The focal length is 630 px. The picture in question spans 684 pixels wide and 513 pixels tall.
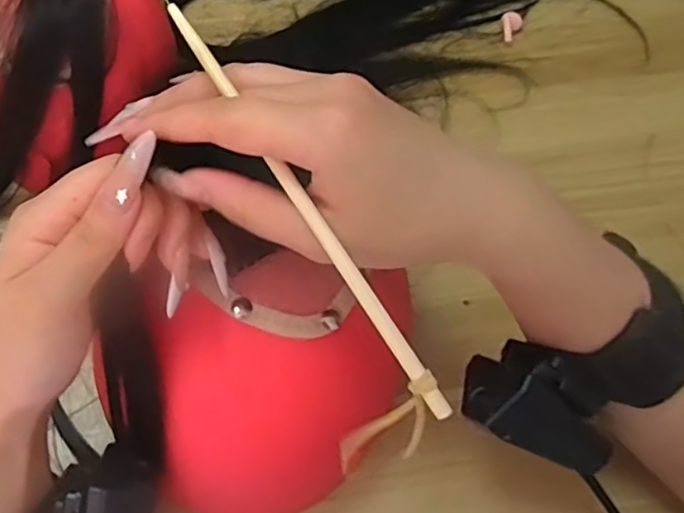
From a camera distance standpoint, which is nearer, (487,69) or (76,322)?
(76,322)

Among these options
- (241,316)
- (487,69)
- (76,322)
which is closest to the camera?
(76,322)

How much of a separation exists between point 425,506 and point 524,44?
368mm

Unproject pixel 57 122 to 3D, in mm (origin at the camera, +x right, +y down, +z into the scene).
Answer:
(-183, -85, 376)

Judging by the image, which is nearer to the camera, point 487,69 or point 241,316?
point 241,316

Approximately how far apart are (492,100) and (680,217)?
14.8 centimetres

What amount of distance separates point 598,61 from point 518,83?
2.76 inches

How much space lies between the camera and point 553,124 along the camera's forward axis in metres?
0.508

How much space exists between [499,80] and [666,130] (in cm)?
12.2

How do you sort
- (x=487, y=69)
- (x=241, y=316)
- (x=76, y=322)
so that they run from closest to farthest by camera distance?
(x=76, y=322), (x=241, y=316), (x=487, y=69)

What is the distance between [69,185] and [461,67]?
382 mm

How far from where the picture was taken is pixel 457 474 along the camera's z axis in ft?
1.245

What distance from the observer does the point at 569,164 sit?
0.498 m

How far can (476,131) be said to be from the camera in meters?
0.498

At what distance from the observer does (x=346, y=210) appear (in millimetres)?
228

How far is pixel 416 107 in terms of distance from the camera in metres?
0.504

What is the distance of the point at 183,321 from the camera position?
0.930ft

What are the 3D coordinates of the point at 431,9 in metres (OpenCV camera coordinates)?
(0.078, -0.222, 0.564)

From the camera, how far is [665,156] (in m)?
0.504

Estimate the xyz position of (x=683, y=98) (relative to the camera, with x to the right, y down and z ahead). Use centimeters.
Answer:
(26.0, -12.8, 54.0)

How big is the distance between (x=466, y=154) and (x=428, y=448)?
0.184 m

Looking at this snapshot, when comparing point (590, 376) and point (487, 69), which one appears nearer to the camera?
point (590, 376)

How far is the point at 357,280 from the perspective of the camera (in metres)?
0.232
